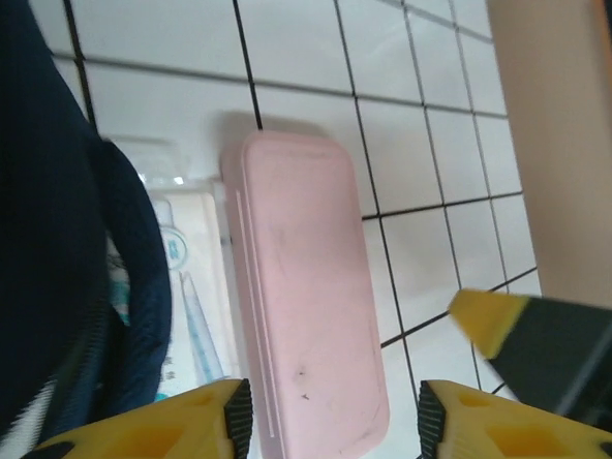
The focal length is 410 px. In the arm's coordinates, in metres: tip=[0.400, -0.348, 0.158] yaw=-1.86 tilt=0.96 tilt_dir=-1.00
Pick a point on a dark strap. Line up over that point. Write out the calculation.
Dark strap: pixel (153, 279)
Where the gripper would land: (150, 369)
Offset right in the picture: about -0.003 m
Offset up in the picture: about 0.039 m
Picture right, in the arm's axes = (cos(yaw), sin(yaw)) = (cos(-1.86), sin(-1.86)) = (-0.285, -0.958)
Picture up, in the arm's axes = (-sin(yaw), cos(yaw)) = (0.958, -0.285)
Move = offset right * picture right + offset up * picture up = -0.003 * (-0.285, -0.958) + 0.039 * (0.958, -0.285) = (0.038, -0.008) m
New position = tip + move = (0.400, -0.348) + (0.038, -0.008) = (0.438, -0.356) m
Length of the move = sqrt(0.038^2 + (-0.008)^2) = 0.039 m
Lined up to begin with (within 0.02 m)? 0.039 >= 0.02, so no
